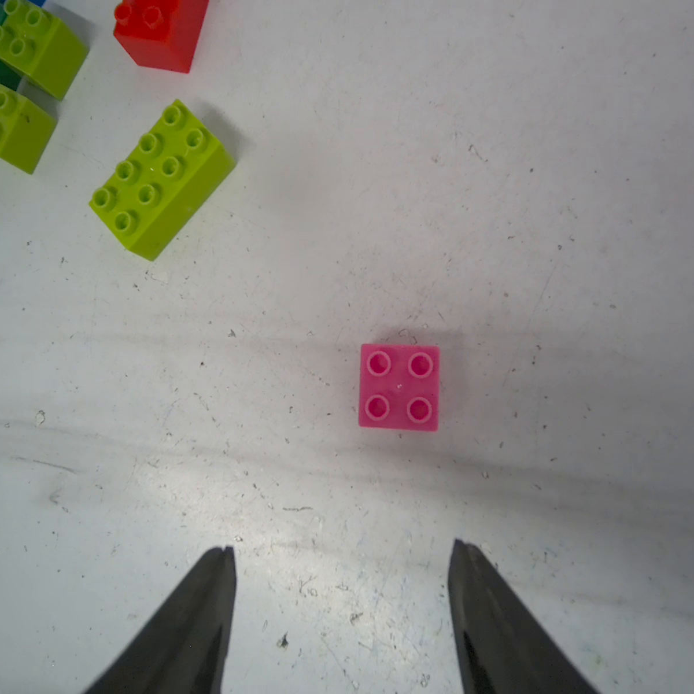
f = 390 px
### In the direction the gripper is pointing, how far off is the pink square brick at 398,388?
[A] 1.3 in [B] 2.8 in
[B]

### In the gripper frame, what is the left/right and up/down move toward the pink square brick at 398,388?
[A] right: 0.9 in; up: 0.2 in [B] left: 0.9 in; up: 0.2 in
[A]

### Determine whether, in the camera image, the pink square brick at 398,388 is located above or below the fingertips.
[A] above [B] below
[A]

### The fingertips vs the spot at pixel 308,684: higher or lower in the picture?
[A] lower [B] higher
[B]

